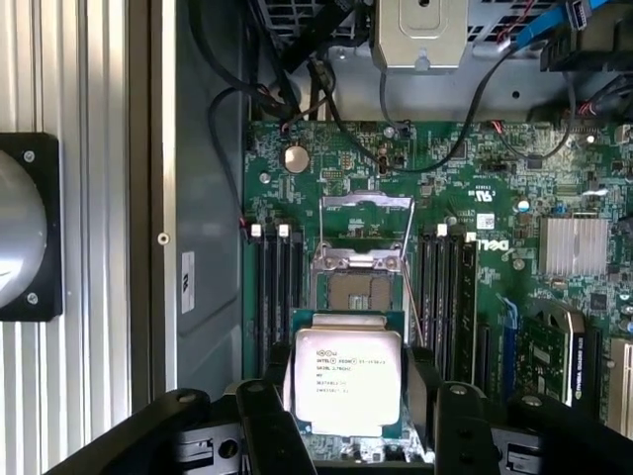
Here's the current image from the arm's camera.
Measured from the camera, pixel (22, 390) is 346 mm away.
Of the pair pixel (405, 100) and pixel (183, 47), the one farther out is pixel (405, 100).
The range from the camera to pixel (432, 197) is 296 mm.
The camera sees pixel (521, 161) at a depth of 292 mm.
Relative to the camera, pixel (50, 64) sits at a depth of 328 mm.
